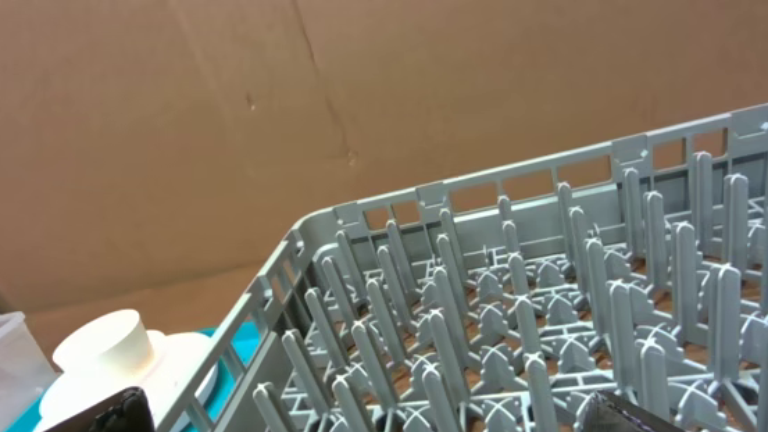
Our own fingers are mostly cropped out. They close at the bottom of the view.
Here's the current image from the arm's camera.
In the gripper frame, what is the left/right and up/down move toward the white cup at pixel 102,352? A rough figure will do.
Left 23 centimeters, down 17 centimeters
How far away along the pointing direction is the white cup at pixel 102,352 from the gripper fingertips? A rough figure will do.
24 centimeters
